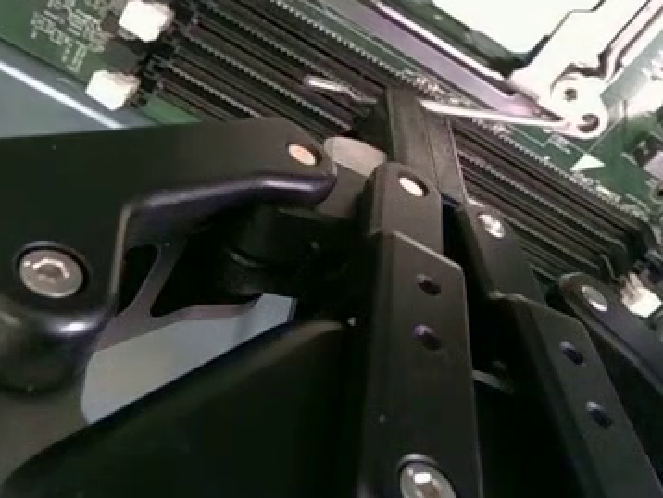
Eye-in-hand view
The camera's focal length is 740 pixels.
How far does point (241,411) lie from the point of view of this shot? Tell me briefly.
From where the picture was taken, point (241,411) is about 73 millimeters away.
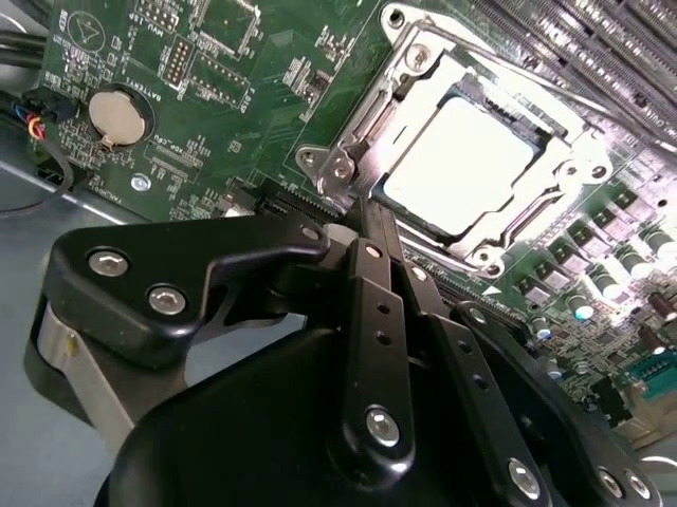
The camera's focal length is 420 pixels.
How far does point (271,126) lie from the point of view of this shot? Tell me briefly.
From where the picture was taken, point (271,126) is about 154 millimeters away.
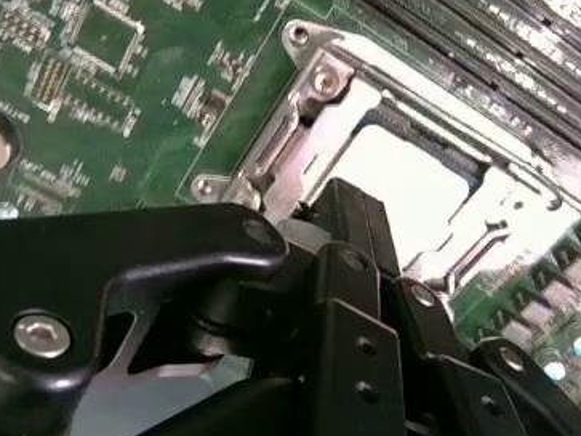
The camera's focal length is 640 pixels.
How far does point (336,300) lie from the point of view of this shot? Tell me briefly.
From where the picture was taken, point (336,300) is about 99 millimeters away.
